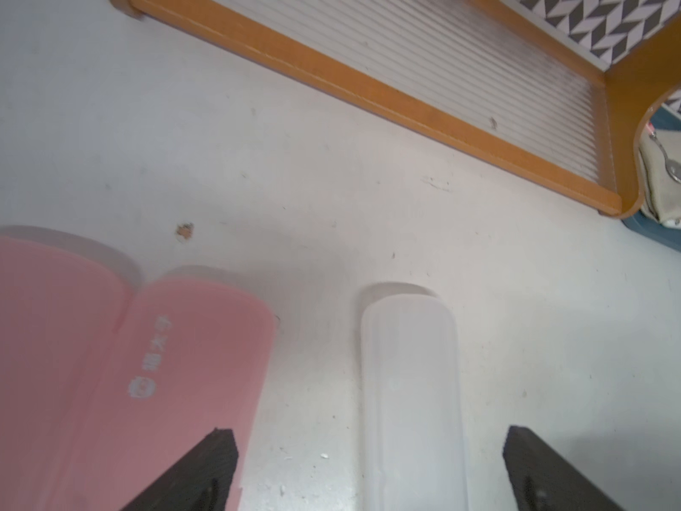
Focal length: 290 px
How far from the camera would you say the spot at pixel (557, 378) is? Reply in plain English.
It's 264 mm away.
What is the depth value of the spot at pixel (71, 414)? Reply in plain English.
I'd estimate 146 mm.
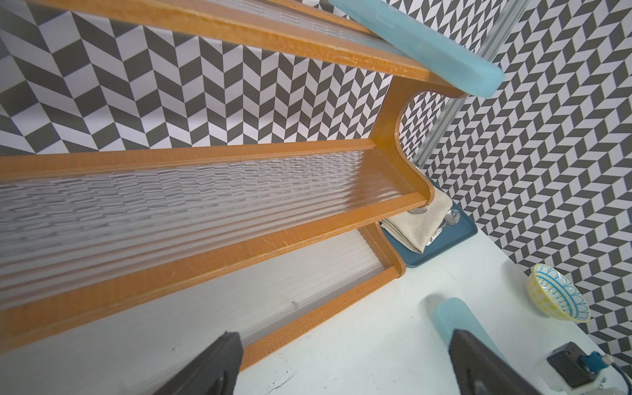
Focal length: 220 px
How far from the camera would you say the spot at pixel (545, 230) is? Reply in plain English.
It's 564 mm away.
What is the depth value of the spot at pixel (480, 222)? Reply in plain English.
I'd estimate 680 mm.
